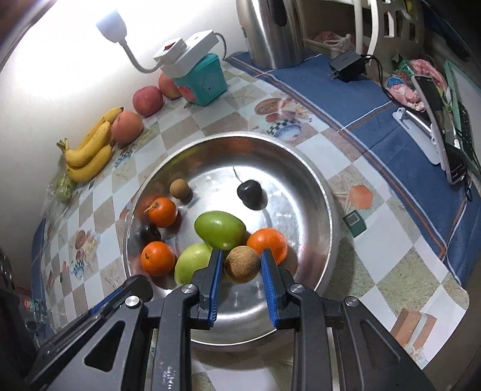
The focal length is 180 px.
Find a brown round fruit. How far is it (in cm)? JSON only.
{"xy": [241, 265], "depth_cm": 11.6}
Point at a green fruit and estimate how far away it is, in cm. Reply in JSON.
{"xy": [219, 230], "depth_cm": 16.5}
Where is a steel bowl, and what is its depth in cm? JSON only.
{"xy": [316, 192], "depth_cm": 16.2}
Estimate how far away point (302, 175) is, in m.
0.17
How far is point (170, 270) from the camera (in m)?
0.18
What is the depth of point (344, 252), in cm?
15.6
